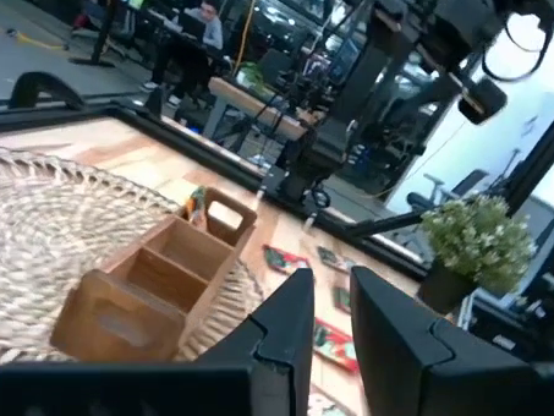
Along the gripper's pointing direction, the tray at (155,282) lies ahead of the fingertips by 19.0 cm.
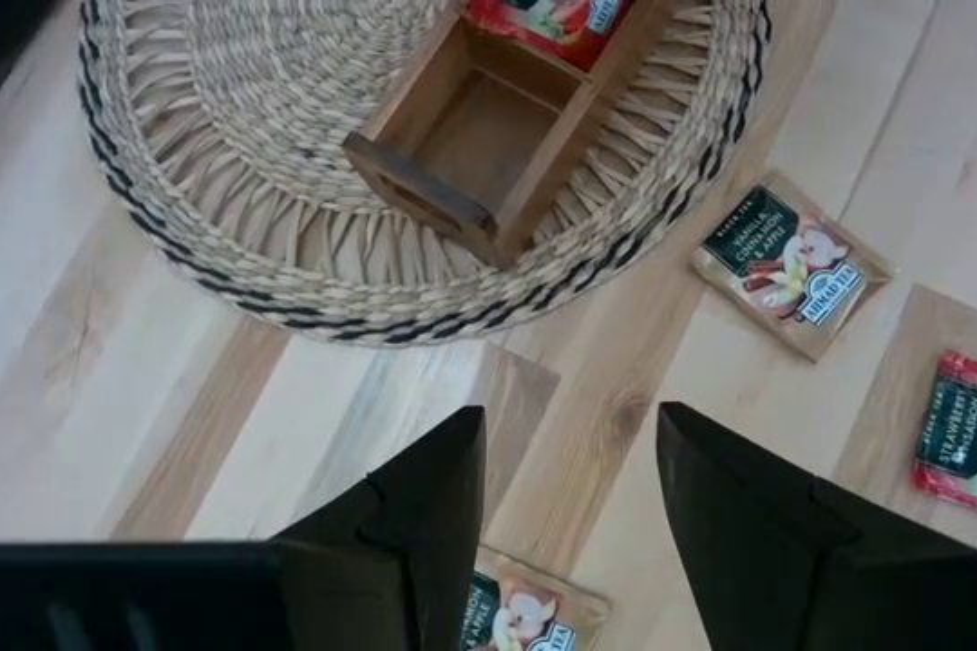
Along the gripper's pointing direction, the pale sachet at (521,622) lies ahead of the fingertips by 10.7 cm.
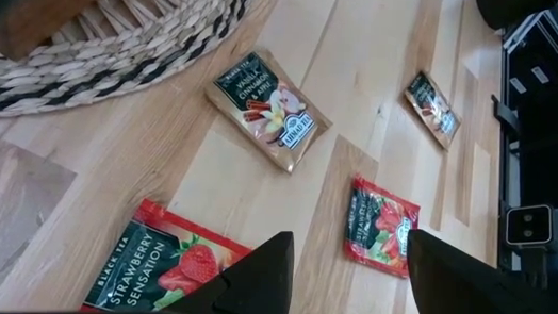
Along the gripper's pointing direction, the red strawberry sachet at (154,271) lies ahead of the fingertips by 5.0 cm.
